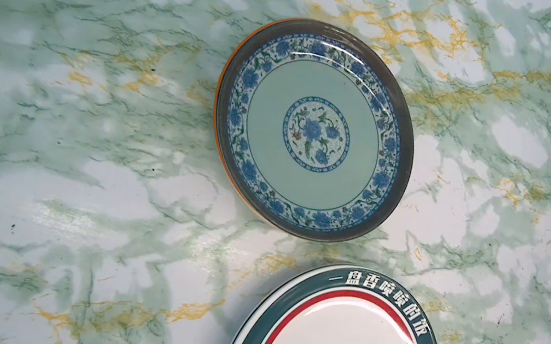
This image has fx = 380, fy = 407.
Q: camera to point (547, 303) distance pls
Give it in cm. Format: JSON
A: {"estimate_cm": 36.1}
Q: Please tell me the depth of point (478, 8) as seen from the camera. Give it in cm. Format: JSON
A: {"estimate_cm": 38.1}
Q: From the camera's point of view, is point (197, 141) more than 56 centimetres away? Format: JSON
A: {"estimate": false}
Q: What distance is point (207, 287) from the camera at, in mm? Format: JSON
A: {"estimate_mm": 278}
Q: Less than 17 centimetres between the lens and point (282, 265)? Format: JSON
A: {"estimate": false}
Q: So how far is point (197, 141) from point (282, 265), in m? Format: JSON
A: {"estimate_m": 0.107}
